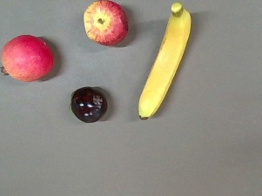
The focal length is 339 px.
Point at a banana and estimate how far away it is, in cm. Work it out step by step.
Position in the image: (166, 60)
Edge pixels: (147, 119), (185, 8)
Span in the image = √((185 − 147)² + (119 − 8)²) = 117 px
Real span ≈ 18.2 cm
Distance from the camera = focal length × real span ÷ span in the image = 339 × 18.2 ÷ 117 = 52.7 cm
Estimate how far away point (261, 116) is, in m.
0.591
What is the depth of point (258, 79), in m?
0.580
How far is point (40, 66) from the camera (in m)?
0.546
